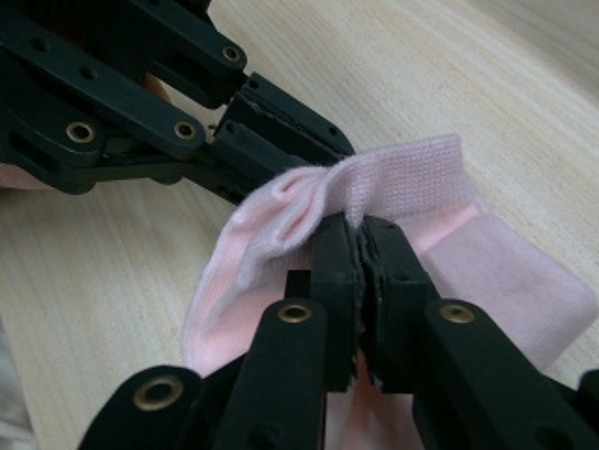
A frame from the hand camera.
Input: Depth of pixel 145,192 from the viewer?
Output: Approximately 15.3 cm.
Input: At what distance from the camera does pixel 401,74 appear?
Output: Approximately 15.3 cm.
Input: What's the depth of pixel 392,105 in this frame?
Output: Approximately 14.9 cm.
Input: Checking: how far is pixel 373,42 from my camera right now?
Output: Approximately 16.2 cm.
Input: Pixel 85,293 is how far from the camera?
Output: Approximately 14.2 cm.
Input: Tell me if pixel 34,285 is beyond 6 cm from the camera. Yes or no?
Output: Yes.
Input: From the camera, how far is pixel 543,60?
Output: Approximately 14.3 cm.
